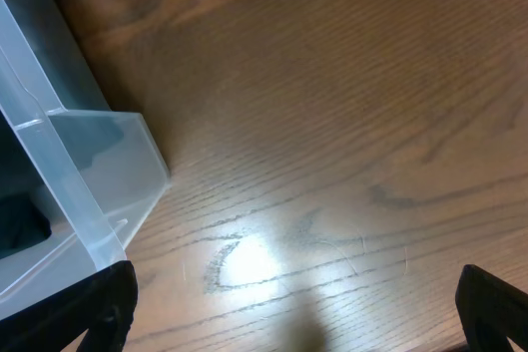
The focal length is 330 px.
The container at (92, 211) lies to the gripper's left.
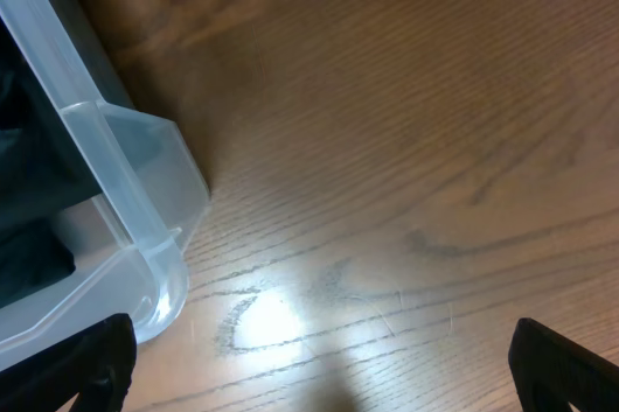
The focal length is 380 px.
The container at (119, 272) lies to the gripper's left.
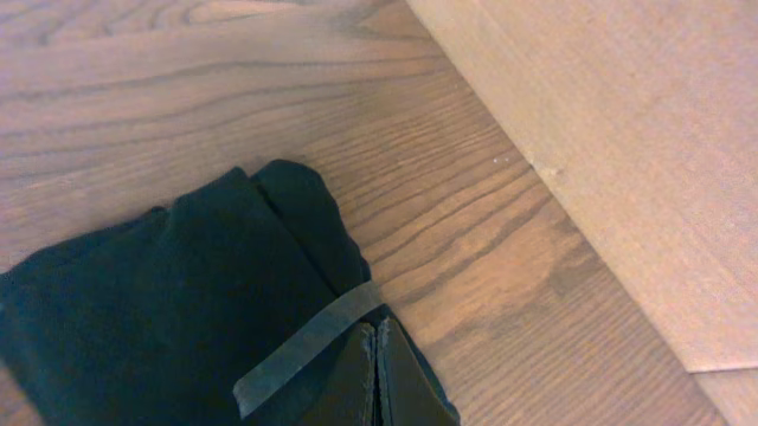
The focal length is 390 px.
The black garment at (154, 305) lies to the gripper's left.
